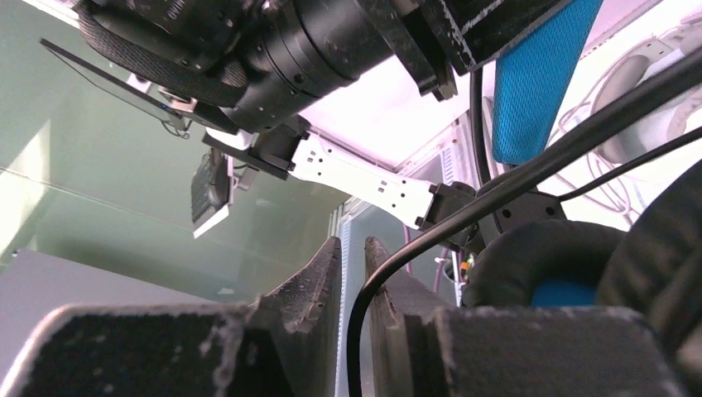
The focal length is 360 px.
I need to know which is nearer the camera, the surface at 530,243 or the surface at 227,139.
the surface at 530,243

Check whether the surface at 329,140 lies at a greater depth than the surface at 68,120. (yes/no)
no

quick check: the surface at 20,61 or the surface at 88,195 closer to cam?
the surface at 20,61

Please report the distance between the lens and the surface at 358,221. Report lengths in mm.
961 mm

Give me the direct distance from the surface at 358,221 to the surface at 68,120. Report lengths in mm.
1055 mm

